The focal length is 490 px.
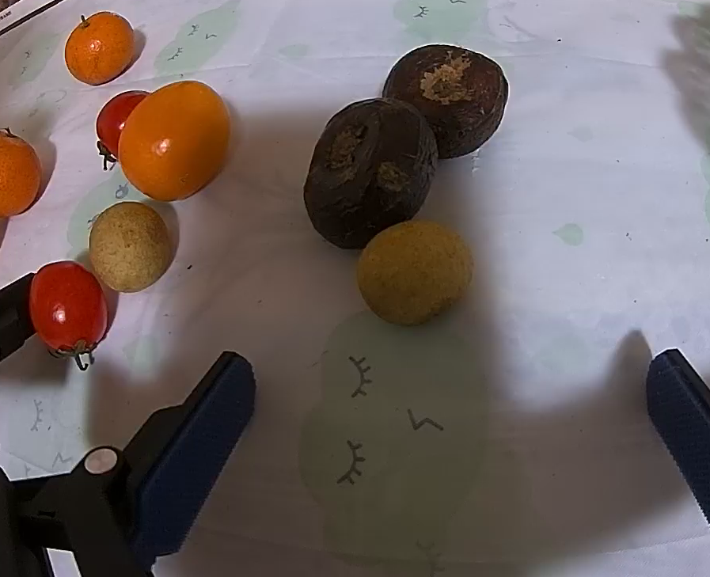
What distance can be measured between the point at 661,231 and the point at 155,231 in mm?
150

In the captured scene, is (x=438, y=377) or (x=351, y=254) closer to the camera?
(x=438, y=377)

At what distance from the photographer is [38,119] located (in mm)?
212

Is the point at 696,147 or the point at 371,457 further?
the point at 696,147

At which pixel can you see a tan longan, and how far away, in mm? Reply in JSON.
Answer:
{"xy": [414, 272], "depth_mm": 110}

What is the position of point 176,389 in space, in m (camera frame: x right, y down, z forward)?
(-0.050, 0.029, 0.127)

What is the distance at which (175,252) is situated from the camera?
15.0 centimetres

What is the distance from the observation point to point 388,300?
0.113 meters

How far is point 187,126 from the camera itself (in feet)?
0.461

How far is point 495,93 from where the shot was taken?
13.5 cm

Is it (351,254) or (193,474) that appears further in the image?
(351,254)

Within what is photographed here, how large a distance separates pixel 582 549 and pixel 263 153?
0.153 meters

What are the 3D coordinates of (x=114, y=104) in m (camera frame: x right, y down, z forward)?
(-0.095, -0.065, 0.160)

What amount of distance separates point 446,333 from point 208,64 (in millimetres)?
167

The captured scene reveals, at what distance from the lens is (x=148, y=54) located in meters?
0.220

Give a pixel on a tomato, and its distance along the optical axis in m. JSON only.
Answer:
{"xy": [68, 305], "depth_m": 0.123}

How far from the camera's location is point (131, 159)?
14.2cm

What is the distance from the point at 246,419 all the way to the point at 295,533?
3.0cm

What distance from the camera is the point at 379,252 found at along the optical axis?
11.4 cm
